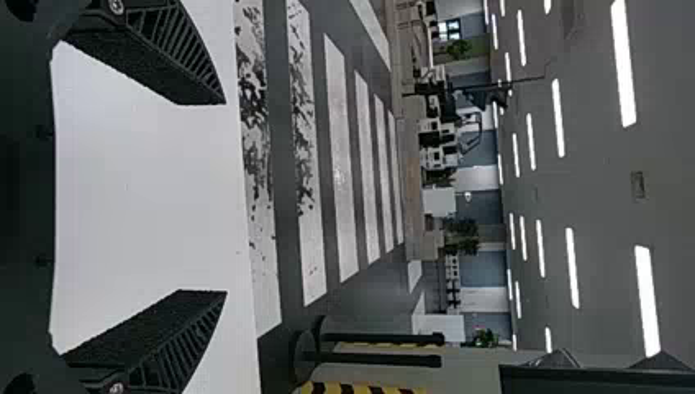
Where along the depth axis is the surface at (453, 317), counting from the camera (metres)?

6.95

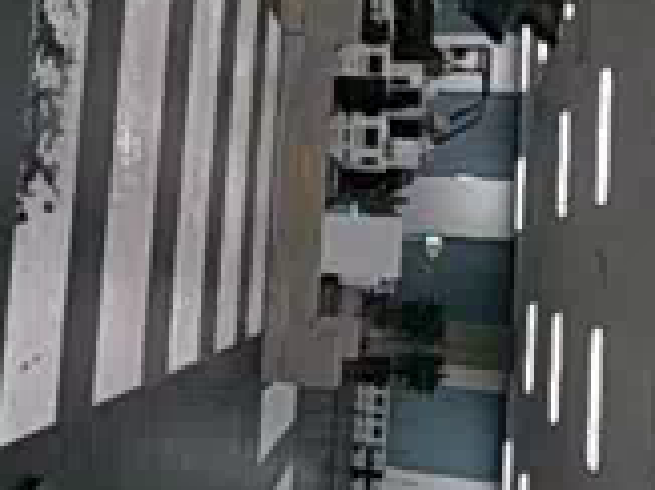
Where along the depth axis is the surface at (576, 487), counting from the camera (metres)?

9.11

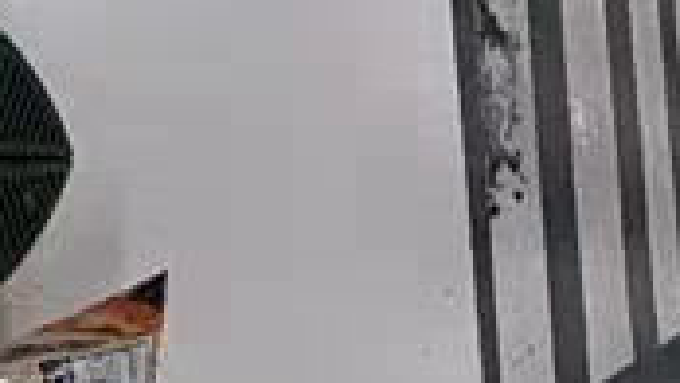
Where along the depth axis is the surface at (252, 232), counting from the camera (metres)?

0.35

